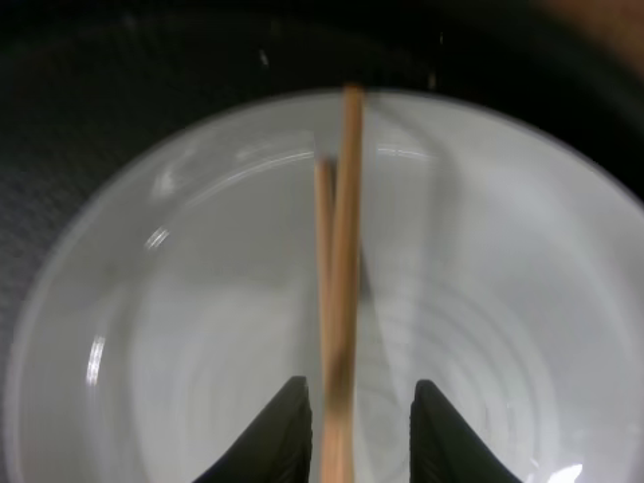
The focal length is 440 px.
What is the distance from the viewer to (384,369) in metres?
0.123

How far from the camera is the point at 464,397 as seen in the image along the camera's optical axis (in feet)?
0.397

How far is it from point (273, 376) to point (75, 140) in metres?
0.091

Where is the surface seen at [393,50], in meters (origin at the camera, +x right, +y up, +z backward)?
(0.019, 0.050, -0.112)

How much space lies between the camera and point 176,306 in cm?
13.1

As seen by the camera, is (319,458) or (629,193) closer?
(629,193)

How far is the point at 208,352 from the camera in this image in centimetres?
13.1

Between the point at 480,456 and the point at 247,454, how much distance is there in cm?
3.3

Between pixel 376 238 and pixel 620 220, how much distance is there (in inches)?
2.33

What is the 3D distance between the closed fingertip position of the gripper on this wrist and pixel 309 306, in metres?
0.036

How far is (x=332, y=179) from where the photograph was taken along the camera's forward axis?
0.118 metres

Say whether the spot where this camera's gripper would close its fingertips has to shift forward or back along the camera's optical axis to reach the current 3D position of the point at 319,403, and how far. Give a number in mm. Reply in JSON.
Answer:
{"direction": "forward", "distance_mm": 33}

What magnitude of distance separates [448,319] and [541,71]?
0.067m

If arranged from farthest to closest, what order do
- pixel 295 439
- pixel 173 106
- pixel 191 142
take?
pixel 173 106 > pixel 191 142 > pixel 295 439

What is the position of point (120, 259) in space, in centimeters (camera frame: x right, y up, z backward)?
(-5.6, -0.5, -12.4)

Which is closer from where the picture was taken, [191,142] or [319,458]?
[191,142]

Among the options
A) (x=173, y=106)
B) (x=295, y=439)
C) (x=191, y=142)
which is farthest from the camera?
(x=173, y=106)

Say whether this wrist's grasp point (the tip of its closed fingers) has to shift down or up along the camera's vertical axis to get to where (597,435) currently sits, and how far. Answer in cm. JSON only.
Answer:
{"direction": "down", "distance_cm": 2.0}

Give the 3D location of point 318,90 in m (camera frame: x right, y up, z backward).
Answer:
(-0.001, 0.042, -0.120)

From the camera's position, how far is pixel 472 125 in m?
0.099

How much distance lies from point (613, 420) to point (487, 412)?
0.034 metres

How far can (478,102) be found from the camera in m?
0.111

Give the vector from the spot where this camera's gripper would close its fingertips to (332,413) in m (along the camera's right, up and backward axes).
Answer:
(-0.004, -0.014, -0.029)

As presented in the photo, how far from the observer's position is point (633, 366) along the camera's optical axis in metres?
0.109

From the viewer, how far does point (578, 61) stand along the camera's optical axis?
0.093m

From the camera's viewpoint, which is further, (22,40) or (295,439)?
(22,40)
